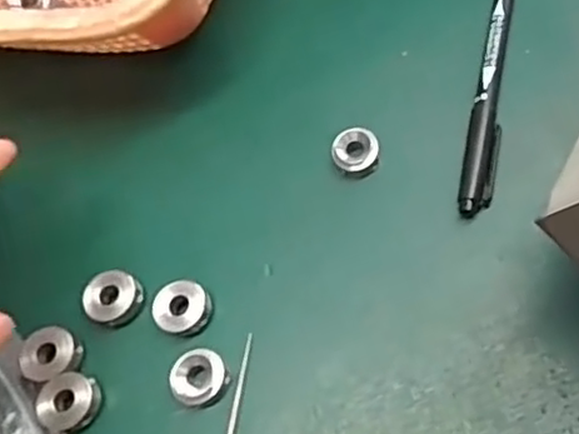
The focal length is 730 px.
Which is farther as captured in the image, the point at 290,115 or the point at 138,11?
the point at 290,115

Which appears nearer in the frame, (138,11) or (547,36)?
(138,11)

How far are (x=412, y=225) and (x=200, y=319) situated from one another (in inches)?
3.50

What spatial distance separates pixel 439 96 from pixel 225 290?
0.119 meters

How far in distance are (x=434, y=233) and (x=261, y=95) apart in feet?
0.335

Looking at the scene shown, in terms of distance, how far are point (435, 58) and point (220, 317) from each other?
0.463ft

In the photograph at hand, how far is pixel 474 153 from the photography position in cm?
29.1

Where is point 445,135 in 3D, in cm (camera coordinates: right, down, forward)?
(6.6, -3.4, 30.2)

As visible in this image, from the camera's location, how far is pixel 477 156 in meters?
0.290

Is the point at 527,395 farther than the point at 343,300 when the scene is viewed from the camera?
No

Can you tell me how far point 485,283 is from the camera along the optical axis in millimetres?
281

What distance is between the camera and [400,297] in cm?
28.7

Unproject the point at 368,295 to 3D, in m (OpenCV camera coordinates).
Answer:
(0.032, 0.031, 0.291)

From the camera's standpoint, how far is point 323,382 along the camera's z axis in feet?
0.930

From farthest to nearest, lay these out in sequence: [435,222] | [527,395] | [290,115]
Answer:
[290,115] → [435,222] → [527,395]

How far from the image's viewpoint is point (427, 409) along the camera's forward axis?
0.887 ft

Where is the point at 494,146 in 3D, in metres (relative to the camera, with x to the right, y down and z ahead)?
(0.085, -0.029, 0.294)

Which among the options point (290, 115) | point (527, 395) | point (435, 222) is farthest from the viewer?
point (290, 115)

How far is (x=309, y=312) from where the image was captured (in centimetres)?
29.5

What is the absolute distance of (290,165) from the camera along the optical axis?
31.9cm

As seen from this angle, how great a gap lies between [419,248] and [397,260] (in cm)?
1.0

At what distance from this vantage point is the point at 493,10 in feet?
1.023
